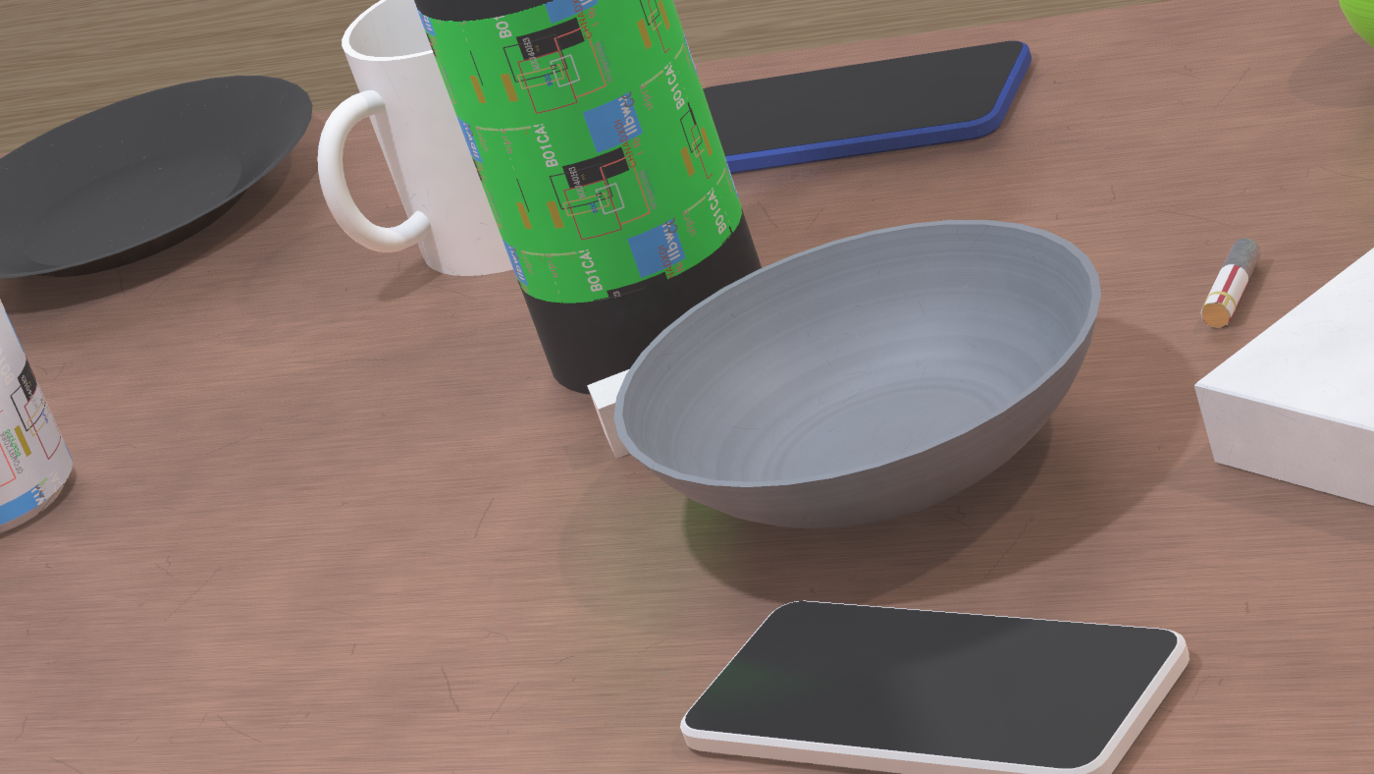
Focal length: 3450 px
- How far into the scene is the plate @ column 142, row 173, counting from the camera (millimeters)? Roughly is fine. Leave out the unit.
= 1605
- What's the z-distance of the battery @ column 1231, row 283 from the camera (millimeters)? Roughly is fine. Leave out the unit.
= 1180
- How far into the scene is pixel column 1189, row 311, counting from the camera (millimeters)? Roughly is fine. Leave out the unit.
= 1192
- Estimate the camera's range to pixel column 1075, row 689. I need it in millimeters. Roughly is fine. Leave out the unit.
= 1000
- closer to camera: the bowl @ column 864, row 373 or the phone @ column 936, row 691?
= phone
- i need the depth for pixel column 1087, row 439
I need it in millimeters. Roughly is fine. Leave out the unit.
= 1138
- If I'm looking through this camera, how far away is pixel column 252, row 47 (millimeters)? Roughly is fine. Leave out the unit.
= 4369
